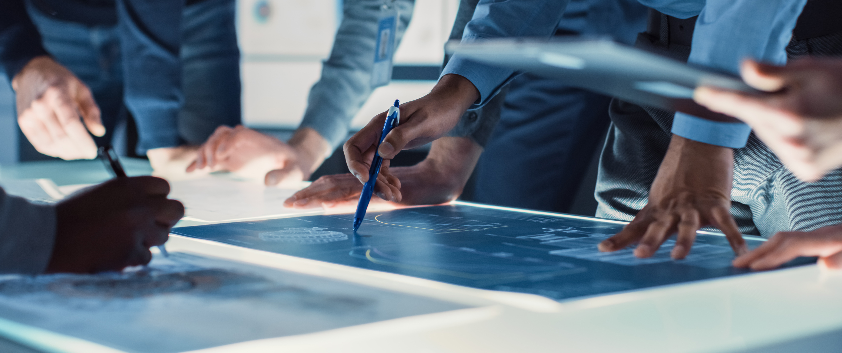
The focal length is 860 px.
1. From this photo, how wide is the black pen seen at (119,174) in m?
0.012 metres
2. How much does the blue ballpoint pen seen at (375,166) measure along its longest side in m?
0.150 metres
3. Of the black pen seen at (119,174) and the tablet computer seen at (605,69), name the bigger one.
the tablet computer
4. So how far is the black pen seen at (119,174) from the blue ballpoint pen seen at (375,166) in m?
0.275 metres
